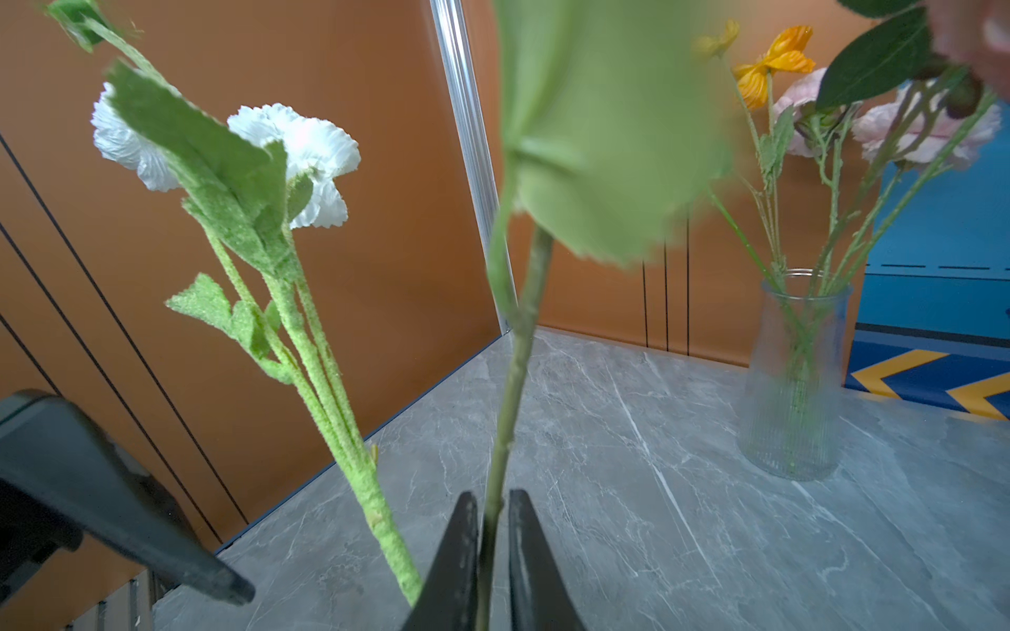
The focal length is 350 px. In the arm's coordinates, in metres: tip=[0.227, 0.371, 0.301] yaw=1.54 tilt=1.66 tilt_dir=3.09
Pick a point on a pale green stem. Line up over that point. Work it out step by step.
Pale green stem: pixel (503, 443)
Where the gripper would land: (488, 507)
Error right in the image ≈ 0.006 m
Error up in the image ≈ 0.015 m
Image right, in the arm's axes = (cos(yaw), sin(yaw)) = (cos(1.54), sin(1.54)) = (0.031, 1.000)
Image up, in the arm's axes = (-sin(yaw), cos(yaw)) = (-1.000, 0.031)
Move = error right × image right + error up × image up = 0.006 × (0.031, 1.000) + 0.015 × (-1.000, 0.031) = (-0.015, 0.006) m
Goal = tip + move = (0.227, 0.371) + (-0.015, 0.006) = (0.212, 0.377) m
Distance to move = √((-0.015)² + 0.006²) = 0.016 m
Lined up to begin with (within 0.02 m)? 0.016 < 0.02, so yes
